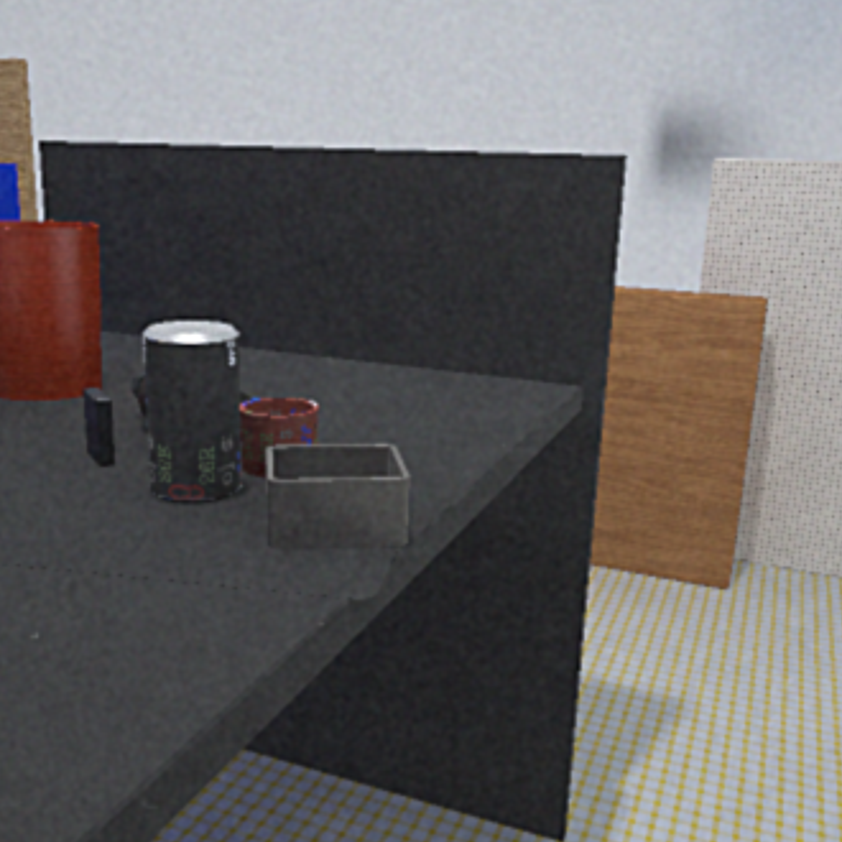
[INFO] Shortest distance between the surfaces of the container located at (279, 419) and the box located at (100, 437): 9.9 cm
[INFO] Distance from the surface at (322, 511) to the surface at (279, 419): 14.4 cm
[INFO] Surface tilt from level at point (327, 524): 90°
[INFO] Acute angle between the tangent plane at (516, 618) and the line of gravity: 0°
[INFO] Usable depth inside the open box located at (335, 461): 4.2 cm
